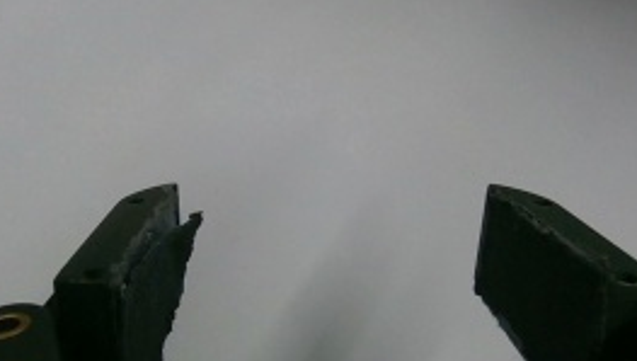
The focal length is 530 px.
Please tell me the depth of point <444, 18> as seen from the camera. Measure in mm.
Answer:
271
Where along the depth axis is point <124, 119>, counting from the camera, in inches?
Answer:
8.1
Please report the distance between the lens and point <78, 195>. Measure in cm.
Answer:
18.2
